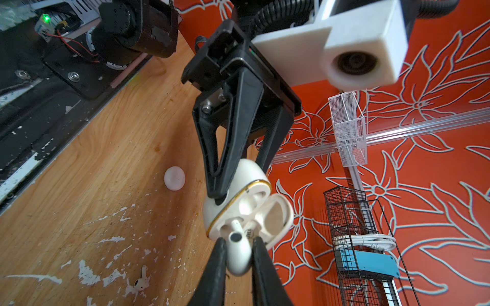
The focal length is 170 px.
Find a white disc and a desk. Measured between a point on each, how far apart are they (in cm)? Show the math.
White disc: at (174, 178), depth ~ 37.0 cm
Desk: at (92, 185), depth ~ 25.8 cm
Gap in the image plane ~ 8.1 cm
Depth gap = 37.0 - 25.8 = 11.2 cm
Distance = sqrt(gap in the image plane**2 + depth gap**2) = sqrt(8.1**2 + 11.2**2) = 13.8 cm
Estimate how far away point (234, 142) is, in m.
0.110
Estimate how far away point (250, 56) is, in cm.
11.8
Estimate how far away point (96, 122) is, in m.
0.281
